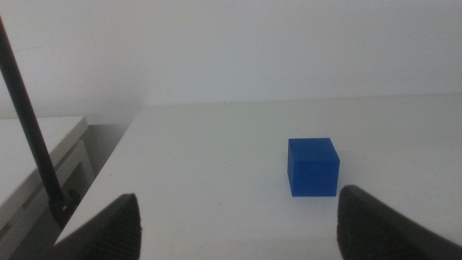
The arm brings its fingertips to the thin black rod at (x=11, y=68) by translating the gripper 0.263 m to the left, 0.002 m up and 0.290 m forward.
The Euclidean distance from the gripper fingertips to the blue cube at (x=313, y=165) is 0.260 m.
